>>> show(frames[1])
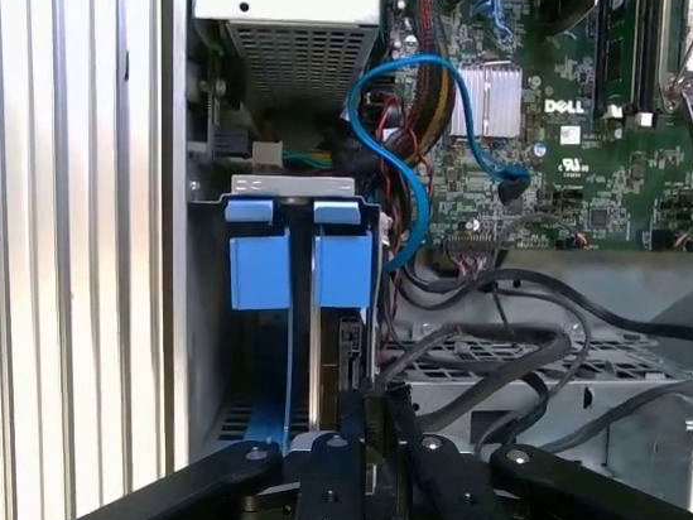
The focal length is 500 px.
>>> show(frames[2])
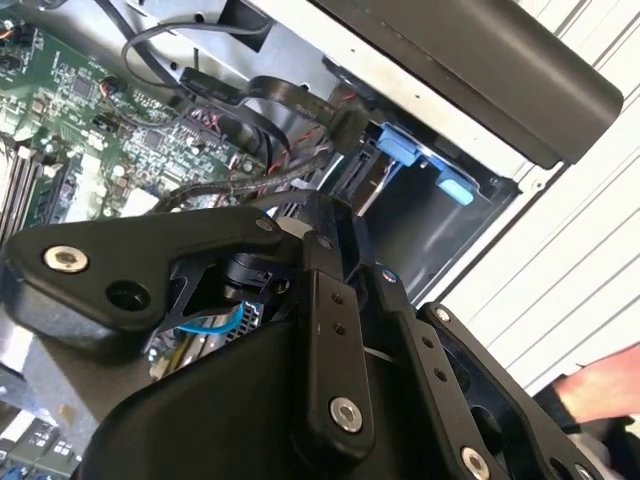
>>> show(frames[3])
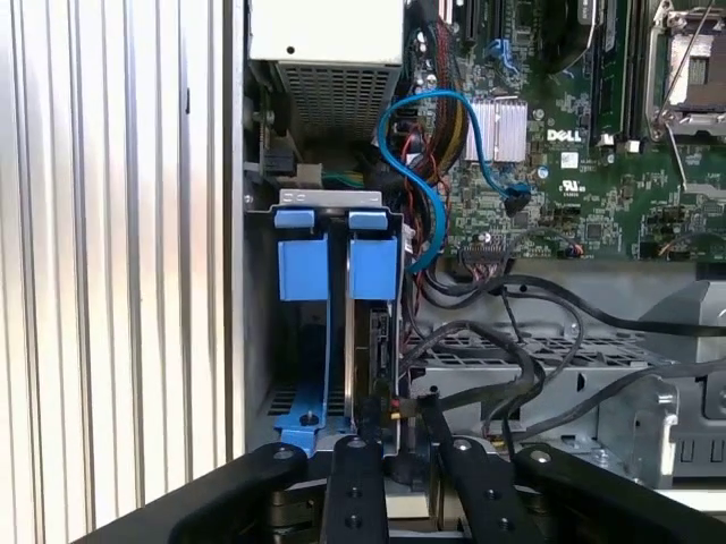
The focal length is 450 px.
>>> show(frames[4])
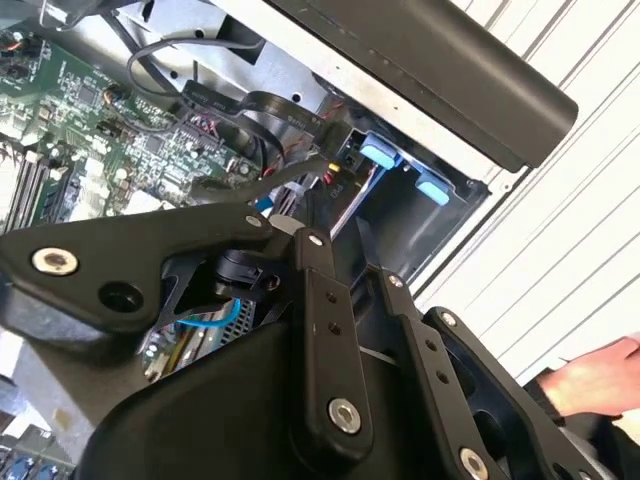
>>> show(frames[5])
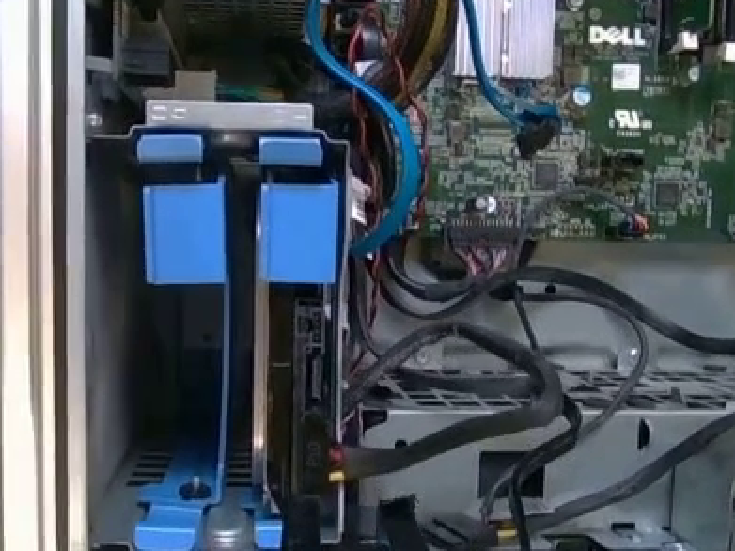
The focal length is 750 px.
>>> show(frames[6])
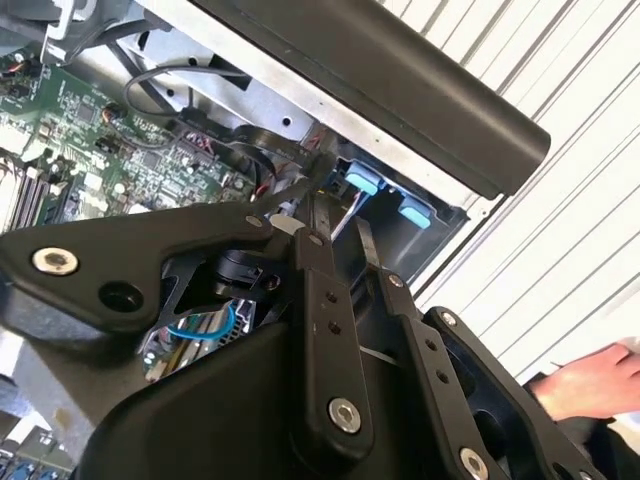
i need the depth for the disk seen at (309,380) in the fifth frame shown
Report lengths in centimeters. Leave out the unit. 20.5
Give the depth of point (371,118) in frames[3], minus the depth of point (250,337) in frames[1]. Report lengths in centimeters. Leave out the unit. -6.5
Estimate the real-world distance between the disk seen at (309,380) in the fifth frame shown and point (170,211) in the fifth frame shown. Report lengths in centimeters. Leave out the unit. 6.0
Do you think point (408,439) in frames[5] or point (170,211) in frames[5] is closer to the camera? point (170,211) in frames[5]
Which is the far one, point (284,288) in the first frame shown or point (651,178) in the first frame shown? point (651,178) in the first frame shown
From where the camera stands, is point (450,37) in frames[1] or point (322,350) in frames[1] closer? point (322,350) in frames[1]
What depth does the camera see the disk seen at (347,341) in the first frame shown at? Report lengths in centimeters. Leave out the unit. 18.9
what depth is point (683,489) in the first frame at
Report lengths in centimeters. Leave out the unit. 20.0
